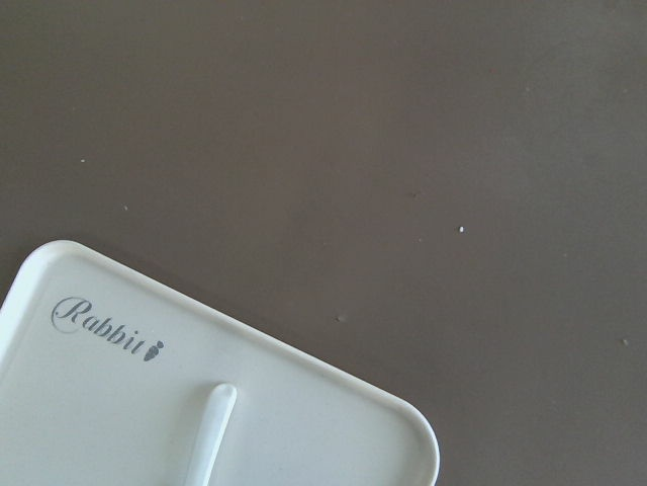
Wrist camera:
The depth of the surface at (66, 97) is 347 mm.
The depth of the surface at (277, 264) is 306 mm.
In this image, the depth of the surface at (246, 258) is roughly 310 mm.
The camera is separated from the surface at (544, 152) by 288 mm.
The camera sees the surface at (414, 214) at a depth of 296 mm.
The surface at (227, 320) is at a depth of 304 mm.
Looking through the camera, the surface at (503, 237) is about 286 mm away.
